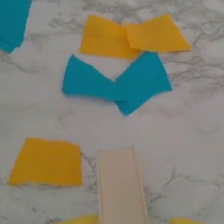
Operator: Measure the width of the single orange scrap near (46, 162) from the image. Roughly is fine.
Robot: 4 centimetres
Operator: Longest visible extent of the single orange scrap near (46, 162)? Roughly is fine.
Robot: 5 centimetres
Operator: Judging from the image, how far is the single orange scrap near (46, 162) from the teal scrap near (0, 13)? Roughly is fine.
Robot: 16 centimetres
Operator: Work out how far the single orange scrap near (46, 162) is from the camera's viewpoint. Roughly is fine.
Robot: 26 centimetres
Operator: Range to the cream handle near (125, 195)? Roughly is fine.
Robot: 9 centimetres
